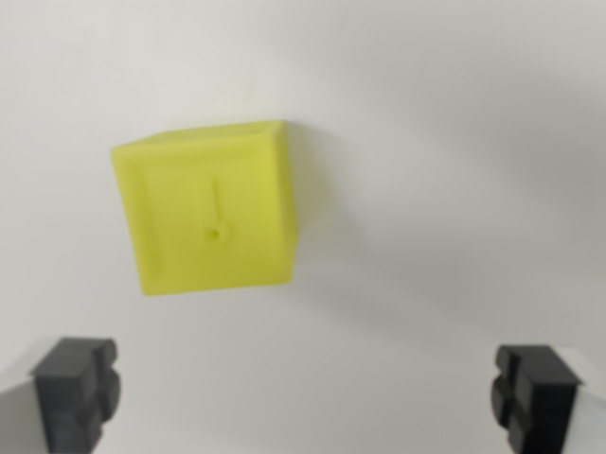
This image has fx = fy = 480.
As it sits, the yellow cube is 52 millimeters tall.
